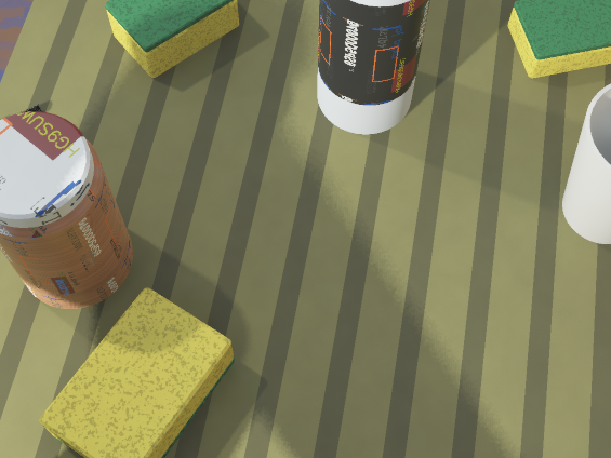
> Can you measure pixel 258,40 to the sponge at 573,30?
about 25.5 cm
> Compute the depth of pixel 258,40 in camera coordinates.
about 75.2 cm
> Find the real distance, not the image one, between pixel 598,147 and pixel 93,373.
about 39.1 cm
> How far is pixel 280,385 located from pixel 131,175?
about 20.3 cm
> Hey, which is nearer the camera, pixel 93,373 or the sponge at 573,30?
pixel 93,373
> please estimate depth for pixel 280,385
about 61.9 cm
